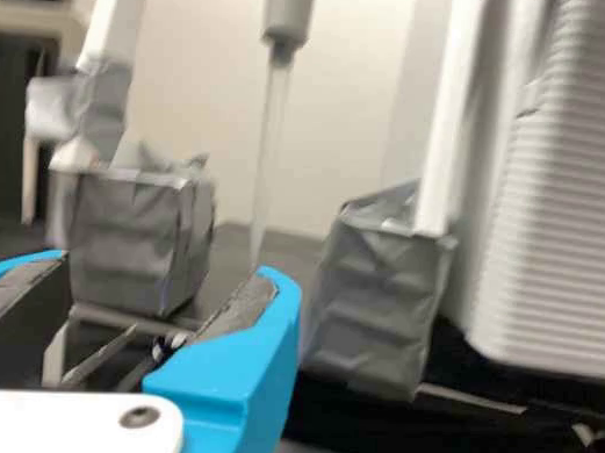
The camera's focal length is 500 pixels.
depth check: pixel column 569, row 315 beyond pixel column 238, row 88? Reply YES or NO.
NO
Distance of pixel column 410, row 372 relative to pixel column 237, row 402 (inches)? Use a full sentence.
From pixel column 237, row 402 to pixel column 410, row 372 it is 12 inches.
Which has the lower depth value, pixel column 237, row 402 or pixel column 477, row 33? Use a full sentence.
Measured from the camera, the closer of pixel column 237, row 402 and pixel column 477, row 33 is pixel column 237, row 402.
Checking: how far is pixel column 410, row 372 from my camera right now (inches)? Use a full sentence.
The depth at pixel column 410, row 372 is 14 inches.
Check whether pixel column 193, row 121 lies at a greater depth than pixel column 59, row 381. Reply YES or NO.
YES
Now find how far pixel column 569, row 315 is from pixel column 238, row 88. [inches] Use a full sentence.
Taking depth into account, pixel column 238, row 88 and pixel column 569, row 315 are 30 inches apart.
How far apart, point to point, are pixel column 477, row 33 and pixel column 193, row 121 (inches)? Use a full sentence.
A string stretched from pixel column 477, row 33 to pixel column 193, row 121 would measure 29 inches.
